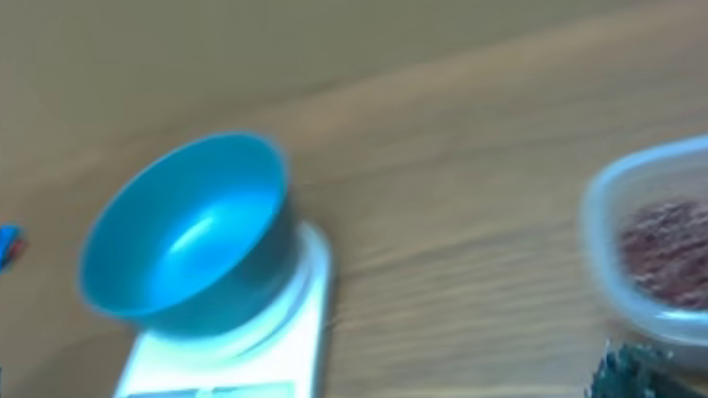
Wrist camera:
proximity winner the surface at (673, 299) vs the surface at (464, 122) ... surface at (673, 299)
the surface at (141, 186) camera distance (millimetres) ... 484
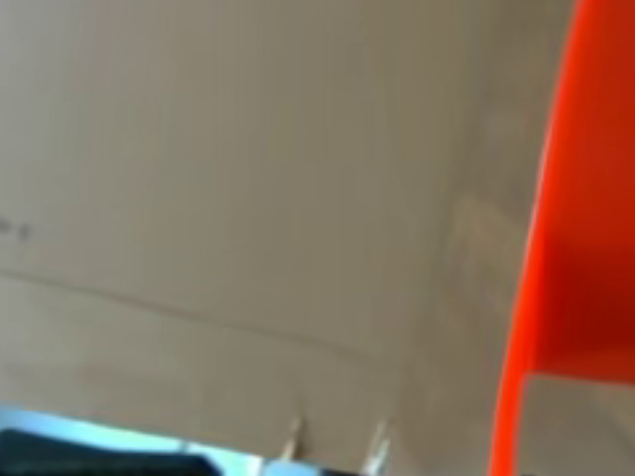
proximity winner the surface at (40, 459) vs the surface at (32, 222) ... surface at (40, 459)
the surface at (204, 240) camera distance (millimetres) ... 1010
